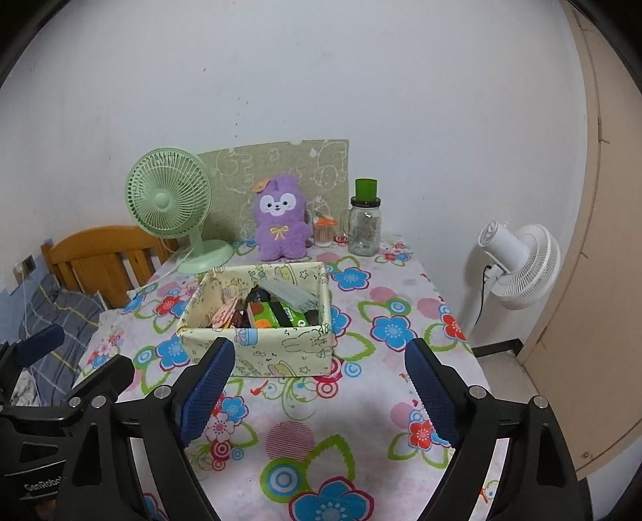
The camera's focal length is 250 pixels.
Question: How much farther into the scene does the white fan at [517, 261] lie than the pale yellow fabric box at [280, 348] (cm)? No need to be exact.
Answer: 27

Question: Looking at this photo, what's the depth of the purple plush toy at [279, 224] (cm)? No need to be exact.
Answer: 58

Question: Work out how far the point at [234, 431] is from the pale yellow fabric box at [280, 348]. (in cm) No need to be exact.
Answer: 13

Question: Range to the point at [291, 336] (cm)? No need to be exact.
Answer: 27

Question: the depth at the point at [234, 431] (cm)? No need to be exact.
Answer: 25

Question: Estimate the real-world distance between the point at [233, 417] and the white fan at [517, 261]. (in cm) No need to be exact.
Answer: 78

